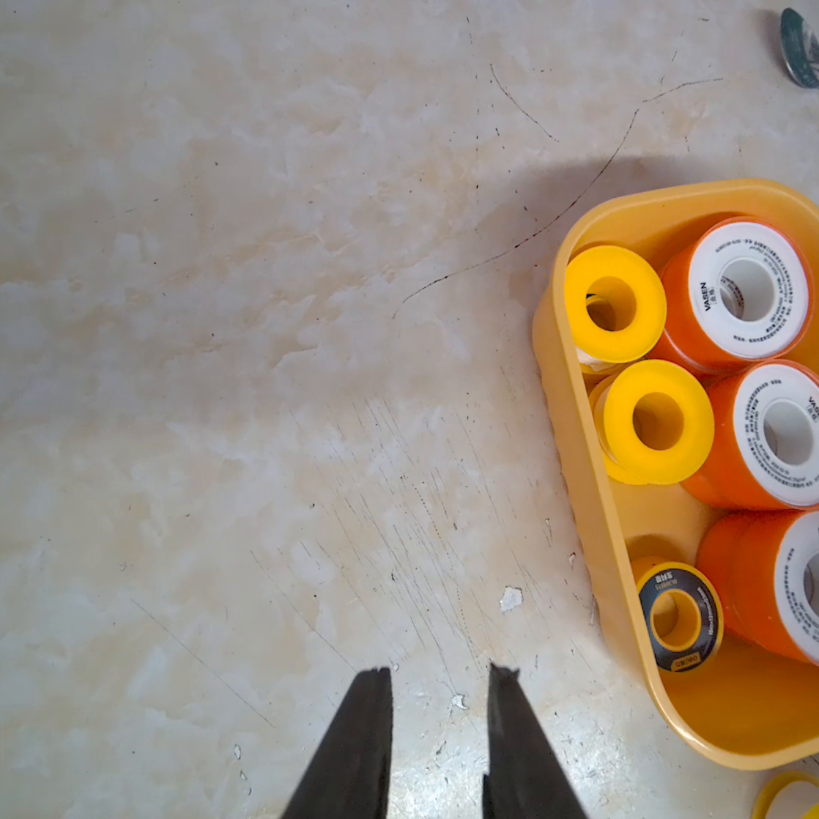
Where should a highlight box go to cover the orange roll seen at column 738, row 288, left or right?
right
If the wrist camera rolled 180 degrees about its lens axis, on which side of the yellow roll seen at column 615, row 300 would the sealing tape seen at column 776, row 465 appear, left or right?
left
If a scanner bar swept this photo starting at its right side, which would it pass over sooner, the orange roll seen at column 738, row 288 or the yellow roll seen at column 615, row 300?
the orange roll
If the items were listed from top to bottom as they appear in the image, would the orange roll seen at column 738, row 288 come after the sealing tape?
no
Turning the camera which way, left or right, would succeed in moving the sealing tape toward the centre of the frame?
right
